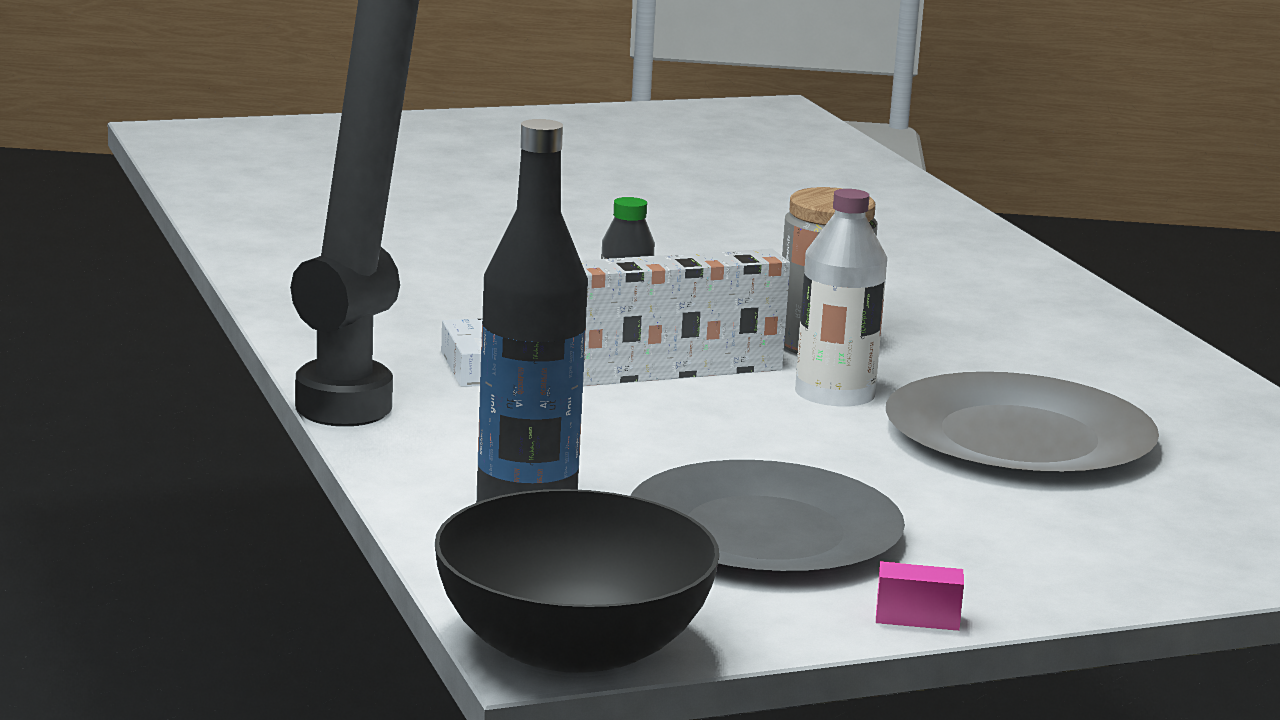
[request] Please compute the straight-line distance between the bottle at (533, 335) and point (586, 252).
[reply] roughly 71 cm
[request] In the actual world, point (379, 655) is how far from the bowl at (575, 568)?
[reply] roughly 133 cm
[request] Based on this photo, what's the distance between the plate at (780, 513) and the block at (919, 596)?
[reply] roughly 20 cm
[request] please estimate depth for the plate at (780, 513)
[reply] roughly 193 cm
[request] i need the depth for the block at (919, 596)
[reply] roughly 176 cm
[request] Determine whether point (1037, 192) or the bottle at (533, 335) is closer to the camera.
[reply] the bottle at (533, 335)
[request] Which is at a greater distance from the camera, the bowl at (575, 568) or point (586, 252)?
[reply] point (586, 252)
